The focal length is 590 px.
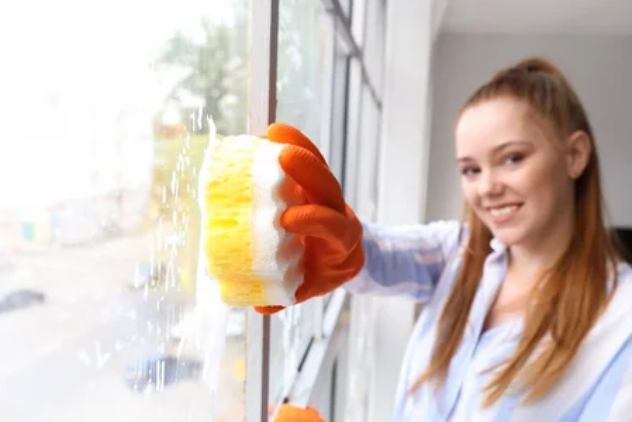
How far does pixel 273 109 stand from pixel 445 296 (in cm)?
59

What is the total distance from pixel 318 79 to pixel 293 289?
0.68 meters

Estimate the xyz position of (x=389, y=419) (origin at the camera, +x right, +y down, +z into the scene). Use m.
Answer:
(0.25, 0.71, 1.99)

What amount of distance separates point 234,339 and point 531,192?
45cm

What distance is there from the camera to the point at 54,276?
23 centimetres

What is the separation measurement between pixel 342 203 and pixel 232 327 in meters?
0.17

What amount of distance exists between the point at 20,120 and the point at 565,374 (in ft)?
2.37

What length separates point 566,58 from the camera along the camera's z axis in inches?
160

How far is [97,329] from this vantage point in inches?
10.6

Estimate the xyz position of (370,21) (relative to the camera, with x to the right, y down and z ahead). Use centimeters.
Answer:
(17, -57, 181)

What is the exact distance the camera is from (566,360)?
74 centimetres

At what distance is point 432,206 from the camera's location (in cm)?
416

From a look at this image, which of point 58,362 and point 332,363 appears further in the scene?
point 332,363

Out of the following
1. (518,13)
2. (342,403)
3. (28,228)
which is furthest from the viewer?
(518,13)

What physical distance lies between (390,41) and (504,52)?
2313 millimetres

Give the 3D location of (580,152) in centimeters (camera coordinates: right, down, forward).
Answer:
(36, -8, 82)

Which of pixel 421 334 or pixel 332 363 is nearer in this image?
pixel 421 334

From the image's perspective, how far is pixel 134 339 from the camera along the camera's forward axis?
0.31 m

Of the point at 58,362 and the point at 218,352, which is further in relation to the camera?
the point at 218,352

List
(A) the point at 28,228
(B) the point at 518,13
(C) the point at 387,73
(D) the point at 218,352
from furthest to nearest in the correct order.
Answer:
(B) the point at 518,13 > (C) the point at 387,73 > (D) the point at 218,352 > (A) the point at 28,228

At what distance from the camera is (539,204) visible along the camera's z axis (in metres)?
0.79

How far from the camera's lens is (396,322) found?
1.98 m

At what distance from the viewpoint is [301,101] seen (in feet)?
2.78
